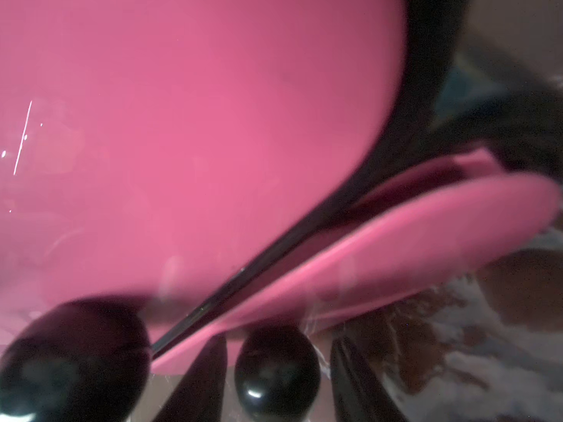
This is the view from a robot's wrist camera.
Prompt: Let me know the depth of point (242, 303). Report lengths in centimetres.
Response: Depth: 7.6cm.

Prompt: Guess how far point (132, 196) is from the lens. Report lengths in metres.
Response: About 0.050m.

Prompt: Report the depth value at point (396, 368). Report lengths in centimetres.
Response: It's about 9.7cm away.

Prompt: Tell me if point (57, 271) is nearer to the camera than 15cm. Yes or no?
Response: yes

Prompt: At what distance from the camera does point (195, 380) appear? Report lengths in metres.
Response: Approximately 0.073m.

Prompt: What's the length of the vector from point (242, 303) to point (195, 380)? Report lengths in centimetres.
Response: Approximately 2.3cm.

